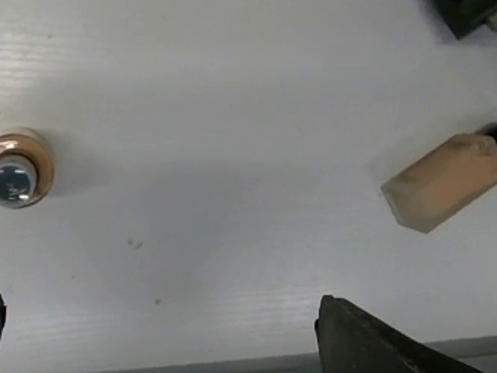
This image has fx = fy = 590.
(1) Sideways adjustment for the beige bottle? Use centimetres. Use signs: + is right.
Solution: +17.6
